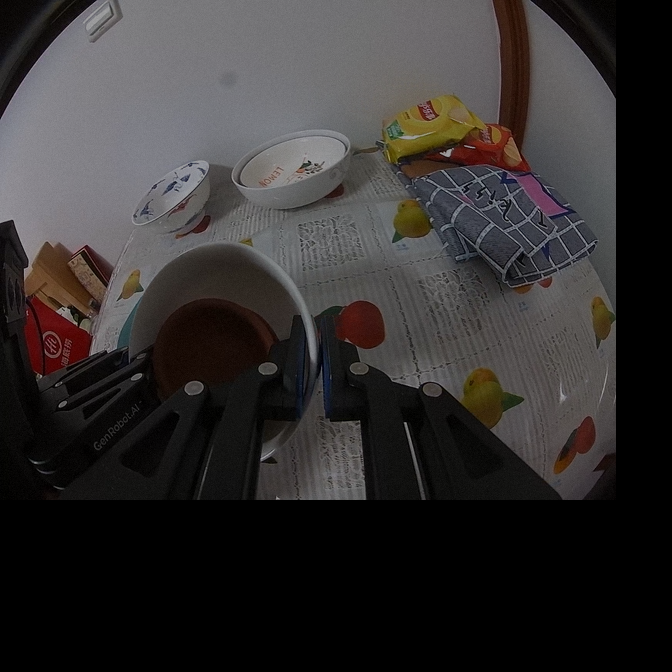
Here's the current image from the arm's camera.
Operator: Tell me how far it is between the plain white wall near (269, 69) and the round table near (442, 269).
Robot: 16.7 inches.
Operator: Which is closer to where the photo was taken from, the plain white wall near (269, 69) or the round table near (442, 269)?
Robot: The round table.
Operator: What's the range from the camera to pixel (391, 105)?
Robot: 15.0 inches.
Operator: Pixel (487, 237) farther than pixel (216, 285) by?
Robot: 1.8 inches.
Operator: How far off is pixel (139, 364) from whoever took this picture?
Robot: 3.7 inches.
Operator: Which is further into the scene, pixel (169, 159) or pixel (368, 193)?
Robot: Pixel (169, 159).
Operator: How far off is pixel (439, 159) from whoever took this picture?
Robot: 13.7 inches.
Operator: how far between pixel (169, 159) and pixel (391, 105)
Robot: 18.8 inches.
